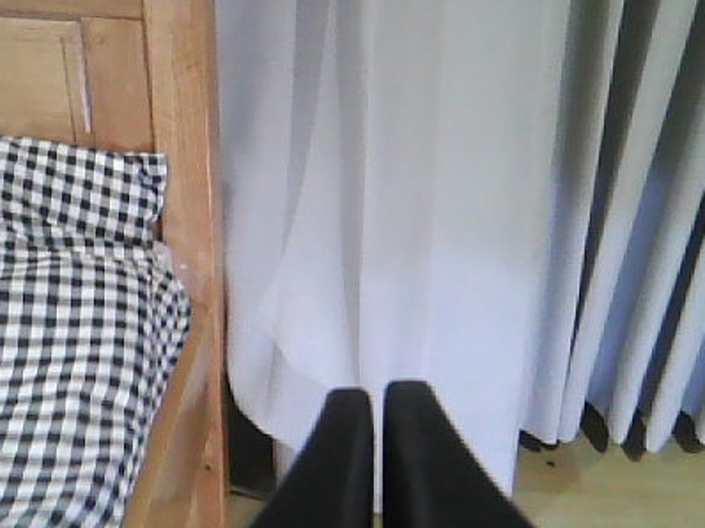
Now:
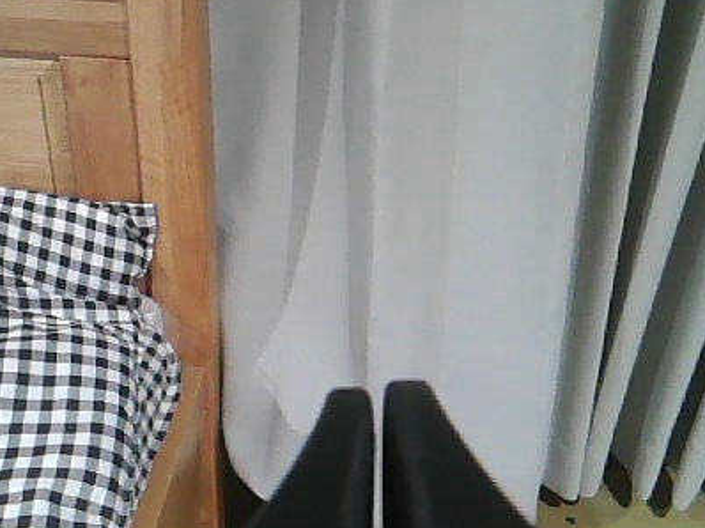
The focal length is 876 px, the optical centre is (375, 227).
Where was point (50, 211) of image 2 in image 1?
[71, 160]
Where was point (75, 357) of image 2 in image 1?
[98, 283]
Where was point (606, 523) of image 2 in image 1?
[583, 466]
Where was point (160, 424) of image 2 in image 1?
[172, 351]
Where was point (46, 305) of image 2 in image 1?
[69, 243]
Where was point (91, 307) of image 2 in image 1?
[109, 246]
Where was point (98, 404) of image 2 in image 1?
[120, 324]
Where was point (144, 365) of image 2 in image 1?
[158, 297]
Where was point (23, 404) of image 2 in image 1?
[54, 322]
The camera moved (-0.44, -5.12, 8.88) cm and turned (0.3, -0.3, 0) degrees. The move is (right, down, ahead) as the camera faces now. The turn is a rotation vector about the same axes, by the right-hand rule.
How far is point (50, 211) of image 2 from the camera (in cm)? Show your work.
In image 1: (71, 160)
Lens distortion: small
Corrected for the turn = (71, 160) rotated by (-0.3, 0.3, 0) degrees = (76, 165)
Disparity in y = 165 - 211 = -46 px
Pixels from centre = 165 - 227 = -62 px
Depth = (focal length * move down - pixels from centre * move ahead) / disparity = (876 * (-5.12) - (-62) * 8.88) / (-46) = (-4485.12 - (-550.56)) / (-46) = -3934.56 / (-46) = 85.5 cm
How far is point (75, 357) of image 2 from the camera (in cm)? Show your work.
In image 1: (98, 283)
Lens distortion: small
Corrected for the turn = (98, 283) rotated by (-0.3, 0.3, 0) degrees = (103, 288)
Disparity in y = 288 - 357 = -69 px
Pixels from centre = 288 - 227 = 61 px
Depth = (focal length * move down - pixels from centre * move ahead) / disparity = (876 * (-5.12) - 61 * 8.88) / (-69) = (-4485.12 - 541.68) / (-69) = -5026.8 / (-69) = 72.9 cm
